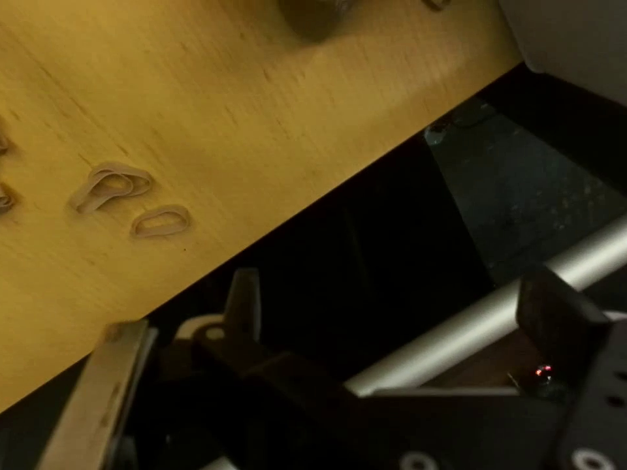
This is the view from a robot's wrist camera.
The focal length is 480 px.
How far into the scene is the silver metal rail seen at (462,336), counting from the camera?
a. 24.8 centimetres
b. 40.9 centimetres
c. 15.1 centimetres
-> b
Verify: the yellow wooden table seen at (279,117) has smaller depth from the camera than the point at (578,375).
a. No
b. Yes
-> a
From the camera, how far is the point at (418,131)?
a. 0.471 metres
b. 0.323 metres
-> a
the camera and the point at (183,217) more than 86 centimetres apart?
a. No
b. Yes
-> a
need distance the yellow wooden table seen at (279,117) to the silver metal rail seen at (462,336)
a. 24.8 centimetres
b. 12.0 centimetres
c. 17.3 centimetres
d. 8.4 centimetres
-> a
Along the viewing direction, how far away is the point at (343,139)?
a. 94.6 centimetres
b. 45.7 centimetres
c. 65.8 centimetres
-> b
